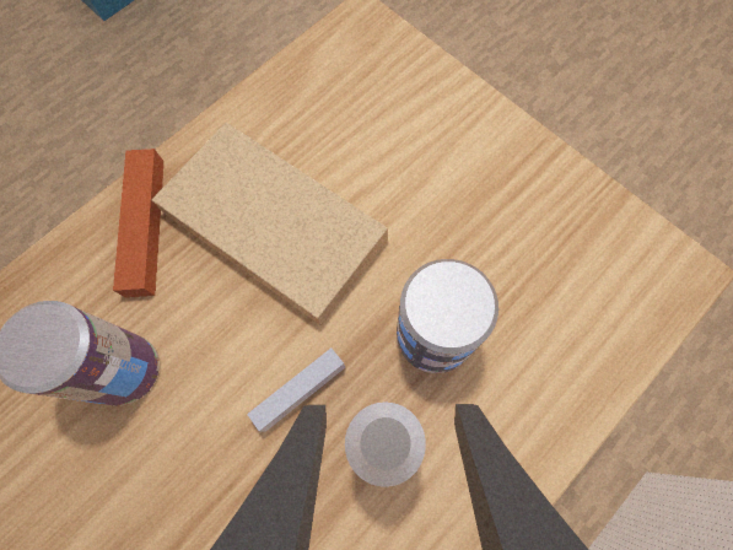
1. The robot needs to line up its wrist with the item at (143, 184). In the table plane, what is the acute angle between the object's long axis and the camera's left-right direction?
86°
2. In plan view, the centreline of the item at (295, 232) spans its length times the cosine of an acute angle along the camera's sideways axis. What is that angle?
36°
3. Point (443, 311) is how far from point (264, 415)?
7.2 in
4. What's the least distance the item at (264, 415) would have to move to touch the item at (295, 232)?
1.1 in
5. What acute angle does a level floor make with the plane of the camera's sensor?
19°
